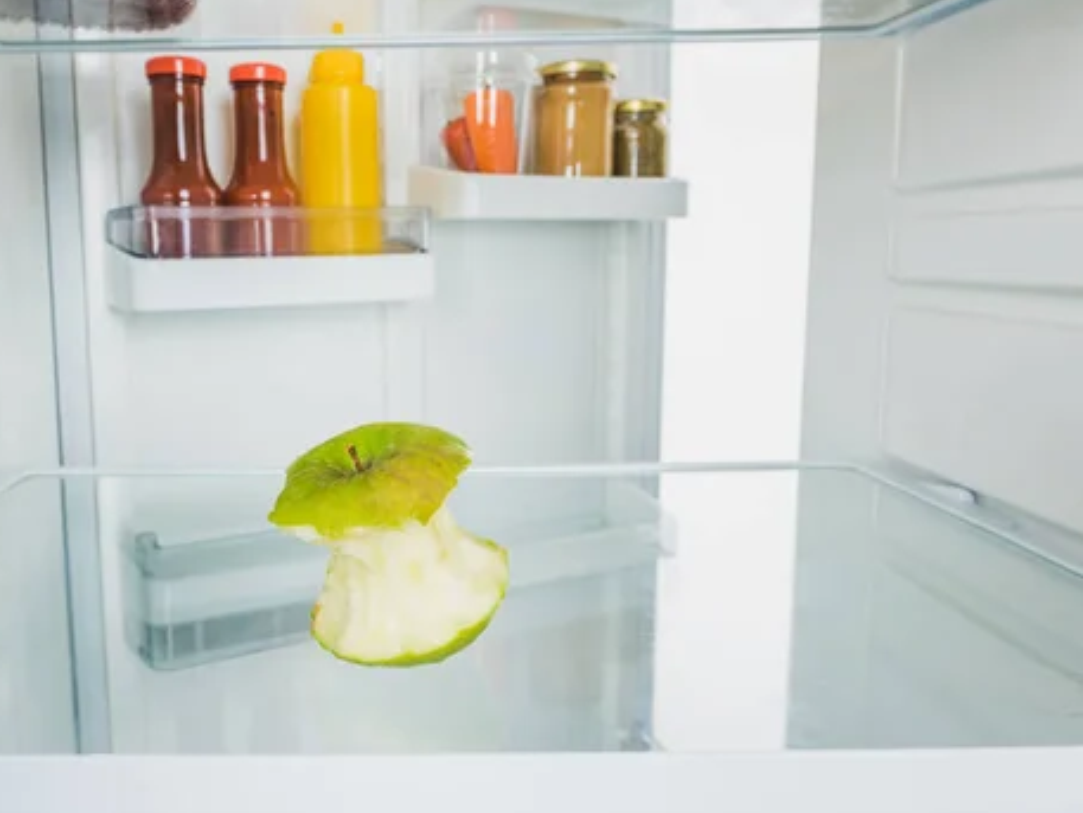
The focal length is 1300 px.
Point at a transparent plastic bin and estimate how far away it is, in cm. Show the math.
Pixel: (271, 223)
Opposite edges: (107, 233), (430, 231)
Apparent size = √((430 − 107)² + (233 − 231)²) = 323 px
Physical size ≈ 27.1 cm
Depth = focal length × physical size ÷ apparent size = 1300 × 27.1 ÷ 323 = 109.1 cm
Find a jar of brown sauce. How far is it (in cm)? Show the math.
Pixel: (178, 164)
Opposite edges: (174, 58), (186, 254)
Apparent size = √((186 − 174)² + (254 − 58)²) = 196 px
Physical size ≈ 16.7 cm
Depth = focal length × physical size ÷ apparent size = 1300 × 16.7 ÷ 196 = 110.8 cm
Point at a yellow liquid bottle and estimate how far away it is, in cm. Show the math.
Pixel: (342, 155)
Opposite edges: (335, 27), (347, 252)
Apparent size = √((347 − 335)² + (252 − 27)²) = 225 px
Physical size ≈ 20.2 cm
Depth = focal length × physical size ÷ apparent size = 1300 × 20.2 ÷ 225 = 116.7 cm
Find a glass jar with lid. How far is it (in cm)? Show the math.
Pixel: (577, 119)
Opposite edges: (572, 176), (581, 60)
Apparent size = √((581 − 572)² + (176 − 60)²) = 116 px
Physical size ≈ 10.5 cm
Depth = focal length × physical size ÷ apparent size = 1300 × 10.5 ÷ 116 = 117.7 cm
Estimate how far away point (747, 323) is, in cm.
135.0
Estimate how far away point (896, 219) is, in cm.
108.7
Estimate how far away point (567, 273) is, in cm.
136.4
